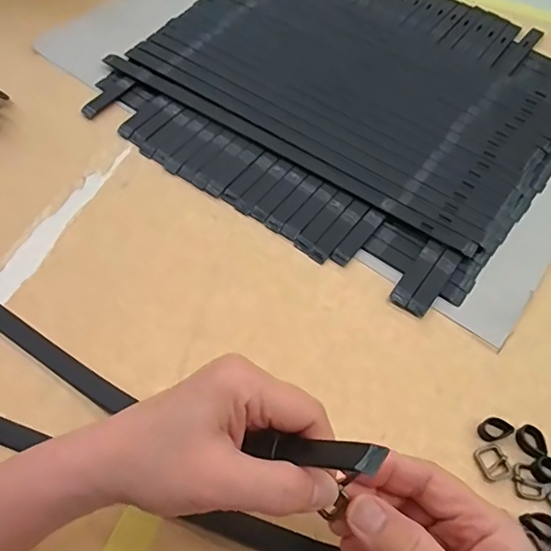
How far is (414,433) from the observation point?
1.156 ft

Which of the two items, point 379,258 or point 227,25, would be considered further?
point 227,25

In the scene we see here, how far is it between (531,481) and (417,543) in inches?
6.30

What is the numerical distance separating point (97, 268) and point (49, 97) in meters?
0.217

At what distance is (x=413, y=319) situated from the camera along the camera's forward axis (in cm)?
39.9

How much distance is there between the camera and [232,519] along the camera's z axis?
314 mm

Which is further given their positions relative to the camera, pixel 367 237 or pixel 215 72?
pixel 215 72

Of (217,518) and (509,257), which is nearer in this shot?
(217,518)

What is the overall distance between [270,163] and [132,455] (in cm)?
30.9

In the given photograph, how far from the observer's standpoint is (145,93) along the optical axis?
1.686 ft

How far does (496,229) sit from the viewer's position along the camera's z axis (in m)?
0.444

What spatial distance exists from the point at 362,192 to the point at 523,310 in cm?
16.5

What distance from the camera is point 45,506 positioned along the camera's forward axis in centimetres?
23.3

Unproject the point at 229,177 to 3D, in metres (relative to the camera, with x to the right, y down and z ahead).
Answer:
(-0.041, -0.088, 0.459)

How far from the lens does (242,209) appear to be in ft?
1.453

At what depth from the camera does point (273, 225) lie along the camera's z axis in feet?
1.425

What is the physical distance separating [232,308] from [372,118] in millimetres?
273

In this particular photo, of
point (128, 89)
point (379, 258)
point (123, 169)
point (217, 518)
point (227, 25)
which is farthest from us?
point (227, 25)

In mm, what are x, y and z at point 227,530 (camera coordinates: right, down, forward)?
(-30, 157, 312)

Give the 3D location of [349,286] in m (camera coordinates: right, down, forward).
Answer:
(0.060, 0.009, 0.411)

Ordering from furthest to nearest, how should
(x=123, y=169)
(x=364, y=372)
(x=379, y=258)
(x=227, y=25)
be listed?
(x=227, y=25), (x=123, y=169), (x=379, y=258), (x=364, y=372)

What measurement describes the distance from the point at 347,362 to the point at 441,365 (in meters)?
0.071

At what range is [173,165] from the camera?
1.531ft
